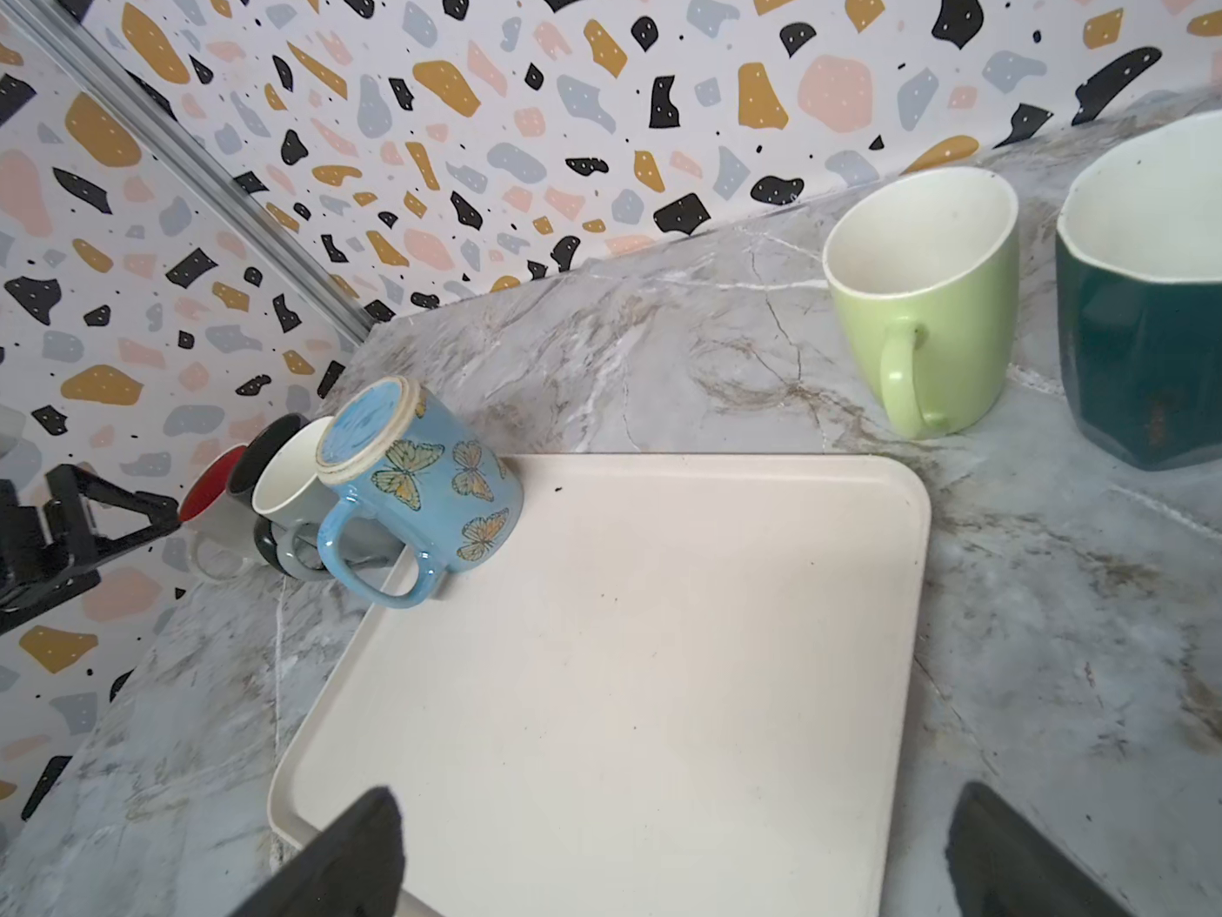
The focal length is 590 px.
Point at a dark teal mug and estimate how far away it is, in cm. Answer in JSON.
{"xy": [1211, 299], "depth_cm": 17.8}
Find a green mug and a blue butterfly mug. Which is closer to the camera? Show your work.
Green mug: at (923, 299), depth ≈ 24.0 cm
Blue butterfly mug: at (418, 479), depth ≈ 37.1 cm
Depths: 24.0 < 37.1
Answer: green mug
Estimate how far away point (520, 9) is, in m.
0.478
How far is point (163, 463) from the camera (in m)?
0.663
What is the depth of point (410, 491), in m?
0.371
